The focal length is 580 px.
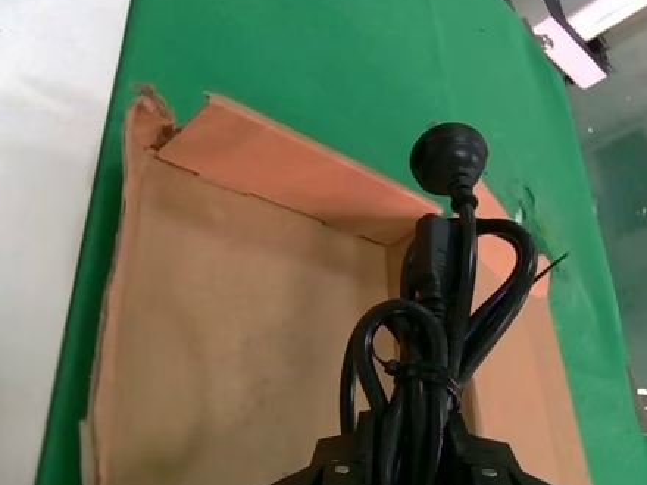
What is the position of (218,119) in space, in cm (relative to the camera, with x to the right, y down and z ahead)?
(-4.7, -5.6, 26.5)

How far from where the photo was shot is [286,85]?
0.38 m

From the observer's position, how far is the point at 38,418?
22.0 centimetres

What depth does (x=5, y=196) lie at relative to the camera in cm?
24.1

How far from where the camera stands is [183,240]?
282 millimetres

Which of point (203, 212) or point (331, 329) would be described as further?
point (331, 329)

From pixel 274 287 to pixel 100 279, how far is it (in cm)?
8.9

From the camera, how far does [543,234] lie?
0.58 meters

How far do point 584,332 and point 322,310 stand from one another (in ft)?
1.17

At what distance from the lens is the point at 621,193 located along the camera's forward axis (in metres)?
3.31

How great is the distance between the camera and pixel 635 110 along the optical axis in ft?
13.95

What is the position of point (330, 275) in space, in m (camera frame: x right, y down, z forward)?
(0.004, 0.019, 0.343)

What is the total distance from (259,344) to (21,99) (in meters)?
0.15

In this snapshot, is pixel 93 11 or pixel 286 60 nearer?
pixel 93 11

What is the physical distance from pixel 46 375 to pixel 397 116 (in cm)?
32.9

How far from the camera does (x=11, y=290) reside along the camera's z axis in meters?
0.23

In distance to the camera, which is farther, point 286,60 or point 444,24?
point 444,24
